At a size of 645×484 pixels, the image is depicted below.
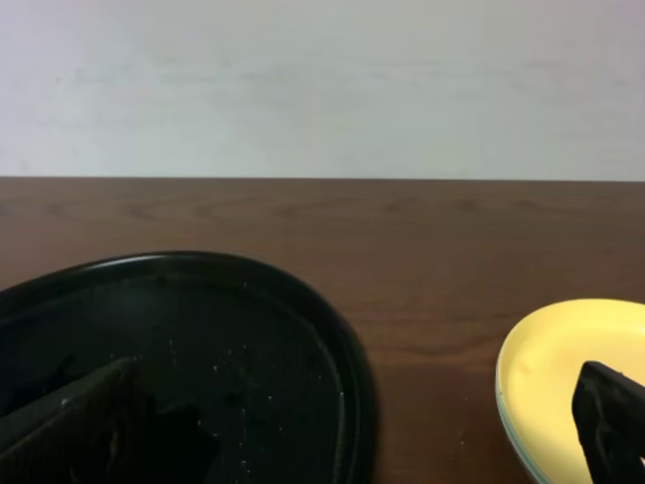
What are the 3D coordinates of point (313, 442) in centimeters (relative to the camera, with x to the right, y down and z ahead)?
(-0.5, 12.4, 26.9)

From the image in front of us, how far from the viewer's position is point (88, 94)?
23.27 inches

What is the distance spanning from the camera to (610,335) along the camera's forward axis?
1.026 ft

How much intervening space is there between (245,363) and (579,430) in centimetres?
26.8

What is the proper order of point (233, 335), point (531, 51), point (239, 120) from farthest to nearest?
point (239, 120) → point (531, 51) → point (233, 335)

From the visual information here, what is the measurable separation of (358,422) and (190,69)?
472mm

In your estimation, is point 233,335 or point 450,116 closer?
point 233,335

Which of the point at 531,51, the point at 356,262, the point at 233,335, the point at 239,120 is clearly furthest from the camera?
the point at 239,120

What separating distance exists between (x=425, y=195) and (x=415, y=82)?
0.142m

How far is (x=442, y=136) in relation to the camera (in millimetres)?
569

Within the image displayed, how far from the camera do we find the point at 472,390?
296 millimetres

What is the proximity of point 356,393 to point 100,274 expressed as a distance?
26.6cm

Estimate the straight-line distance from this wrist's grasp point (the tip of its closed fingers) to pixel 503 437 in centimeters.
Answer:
21.8

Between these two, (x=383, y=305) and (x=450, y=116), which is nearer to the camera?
(x=383, y=305)

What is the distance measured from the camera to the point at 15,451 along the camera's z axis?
0.214 ft

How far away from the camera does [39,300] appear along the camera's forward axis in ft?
1.292

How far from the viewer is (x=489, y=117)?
1.806 feet

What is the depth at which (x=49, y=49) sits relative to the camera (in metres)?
0.567

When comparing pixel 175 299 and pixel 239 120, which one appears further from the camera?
pixel 239 120

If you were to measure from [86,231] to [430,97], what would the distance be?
1.459 feet

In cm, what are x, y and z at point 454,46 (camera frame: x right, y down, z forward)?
(15.9, -23.5, 51.0)

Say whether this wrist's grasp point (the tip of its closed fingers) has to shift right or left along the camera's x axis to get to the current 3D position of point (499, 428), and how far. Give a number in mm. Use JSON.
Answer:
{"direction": "right", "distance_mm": 106}

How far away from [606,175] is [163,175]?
62.6 cm

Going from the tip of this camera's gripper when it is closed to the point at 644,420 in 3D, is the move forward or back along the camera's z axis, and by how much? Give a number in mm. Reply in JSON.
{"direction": "back", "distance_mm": 25}

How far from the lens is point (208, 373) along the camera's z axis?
32.4 centimetres

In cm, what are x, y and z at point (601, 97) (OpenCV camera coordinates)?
(35.2, -18.3, 52.2)

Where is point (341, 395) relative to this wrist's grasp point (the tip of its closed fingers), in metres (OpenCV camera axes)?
(0.007, 0.071, 0.203)
